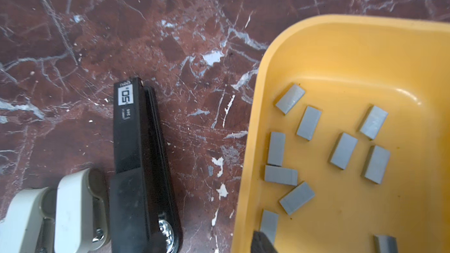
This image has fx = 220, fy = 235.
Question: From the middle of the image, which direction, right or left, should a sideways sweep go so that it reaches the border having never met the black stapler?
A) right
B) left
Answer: A

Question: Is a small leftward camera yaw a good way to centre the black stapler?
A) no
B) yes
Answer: B

